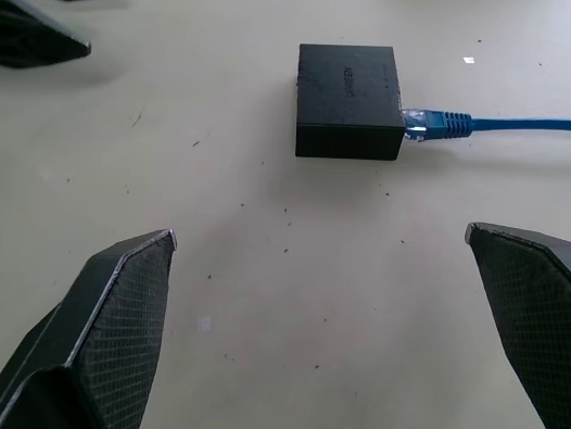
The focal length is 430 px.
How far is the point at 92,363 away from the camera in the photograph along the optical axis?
0.196 ft

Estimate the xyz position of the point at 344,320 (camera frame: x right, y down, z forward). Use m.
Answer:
(0.019, 0.034, 0.136)

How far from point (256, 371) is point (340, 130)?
0.319ft

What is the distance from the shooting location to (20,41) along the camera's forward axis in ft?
0.632

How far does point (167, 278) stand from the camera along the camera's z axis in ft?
0.315

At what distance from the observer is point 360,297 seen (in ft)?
0.462

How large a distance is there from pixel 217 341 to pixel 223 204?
0.057m

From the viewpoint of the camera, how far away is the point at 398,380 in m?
0.121

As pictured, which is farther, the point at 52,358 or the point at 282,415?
the point at 282,415

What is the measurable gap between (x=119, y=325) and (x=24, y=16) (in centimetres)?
17.9

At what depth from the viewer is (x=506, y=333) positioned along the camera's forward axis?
8.7 centimetres

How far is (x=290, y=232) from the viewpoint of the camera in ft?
0.519

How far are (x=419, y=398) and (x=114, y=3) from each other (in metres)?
0.251

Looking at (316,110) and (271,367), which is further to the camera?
(316,110)

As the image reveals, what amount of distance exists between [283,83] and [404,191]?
83mm

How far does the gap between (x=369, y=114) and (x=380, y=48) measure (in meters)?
0.046

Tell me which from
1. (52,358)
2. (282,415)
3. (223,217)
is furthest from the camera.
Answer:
(223,217)

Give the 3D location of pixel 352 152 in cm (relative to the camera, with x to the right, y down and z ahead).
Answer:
(2.8, -2.6, 18.0)

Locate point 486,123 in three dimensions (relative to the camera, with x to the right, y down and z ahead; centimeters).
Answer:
(8.5, -3.9, 18.3)

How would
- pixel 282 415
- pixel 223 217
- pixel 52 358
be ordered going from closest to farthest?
pixel 52 358 < pixel 282 415 < pixel 223 217

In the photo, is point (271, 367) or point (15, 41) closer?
point (271, 367)

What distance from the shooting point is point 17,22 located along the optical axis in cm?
18.6

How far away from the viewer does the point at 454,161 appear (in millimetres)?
181
